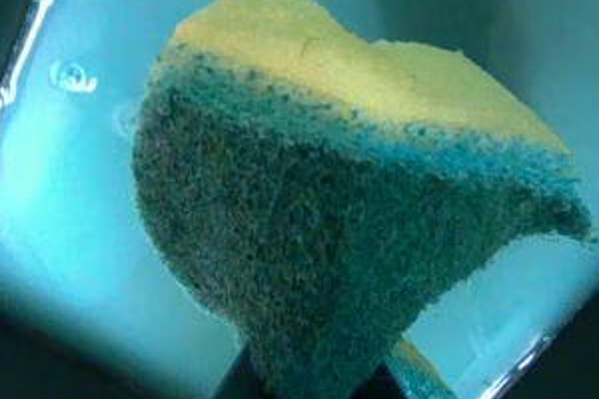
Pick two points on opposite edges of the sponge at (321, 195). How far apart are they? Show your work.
Actual size ~ 4.9 cm
Edges: (212, 310), (459, 53)
Apparent size = sqrt((459 - 212)**2 + (310 - 53)**2) = 356 px
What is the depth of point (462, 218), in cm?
7.3
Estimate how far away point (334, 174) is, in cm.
6.8
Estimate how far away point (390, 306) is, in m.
0.07
